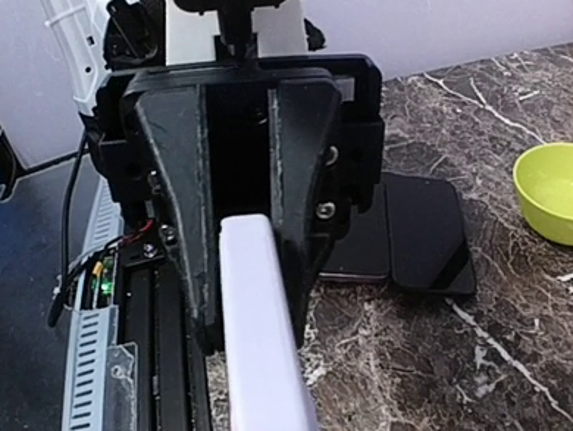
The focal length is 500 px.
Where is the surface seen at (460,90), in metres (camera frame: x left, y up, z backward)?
(-0.237, 0.170, -0.646)

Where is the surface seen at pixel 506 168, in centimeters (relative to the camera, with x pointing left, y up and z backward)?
(-23.4, 5.1, -50.1)

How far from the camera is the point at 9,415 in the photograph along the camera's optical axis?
14.59 inches

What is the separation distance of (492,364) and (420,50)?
545 millimetres

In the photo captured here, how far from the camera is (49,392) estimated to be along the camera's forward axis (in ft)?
1.264

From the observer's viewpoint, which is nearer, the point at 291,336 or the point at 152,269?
the point at 291,336

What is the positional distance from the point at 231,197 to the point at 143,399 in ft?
0.837

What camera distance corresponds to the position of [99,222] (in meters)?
0.564

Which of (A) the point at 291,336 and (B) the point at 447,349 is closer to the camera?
(A) the point at 291,336

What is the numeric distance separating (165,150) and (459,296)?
0.313m

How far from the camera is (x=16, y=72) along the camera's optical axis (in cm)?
63.6

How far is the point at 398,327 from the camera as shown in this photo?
379 millimetres

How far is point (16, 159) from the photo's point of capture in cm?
70.9

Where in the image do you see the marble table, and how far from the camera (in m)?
(520, 378), 0.320 m

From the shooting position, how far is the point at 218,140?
169mm

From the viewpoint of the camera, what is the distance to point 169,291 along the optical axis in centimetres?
45.3

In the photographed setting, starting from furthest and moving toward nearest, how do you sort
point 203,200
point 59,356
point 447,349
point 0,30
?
point 0,30
point 59,356
point 447,349
point 203,200

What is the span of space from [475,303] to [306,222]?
11.79 inches
